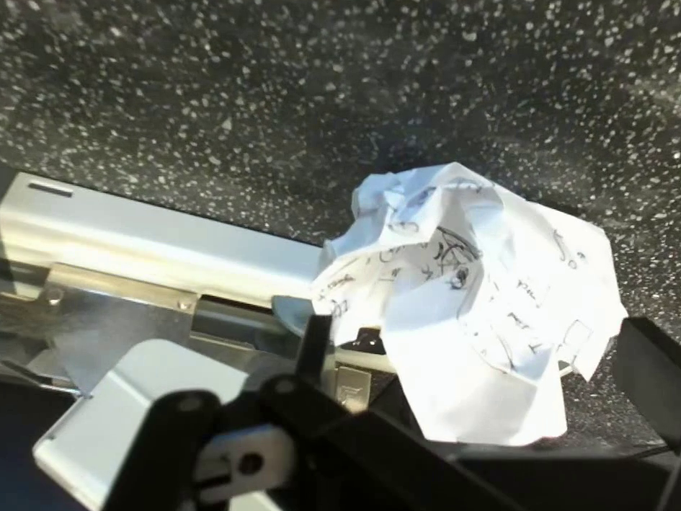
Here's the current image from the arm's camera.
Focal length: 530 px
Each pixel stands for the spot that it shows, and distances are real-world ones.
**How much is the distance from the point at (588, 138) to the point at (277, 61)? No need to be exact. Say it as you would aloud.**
one hundred six millimetres

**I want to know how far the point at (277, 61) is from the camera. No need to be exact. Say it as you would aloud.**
one hundred sixty-one millimetres

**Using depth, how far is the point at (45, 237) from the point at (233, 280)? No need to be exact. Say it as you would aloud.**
seventy-two millimetres

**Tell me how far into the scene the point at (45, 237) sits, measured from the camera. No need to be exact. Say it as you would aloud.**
two hundred thirteen millimetres

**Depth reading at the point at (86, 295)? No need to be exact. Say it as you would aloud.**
two hundred fifty millimetres

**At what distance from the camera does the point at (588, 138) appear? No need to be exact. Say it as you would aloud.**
one hundred seventy-five millimetres

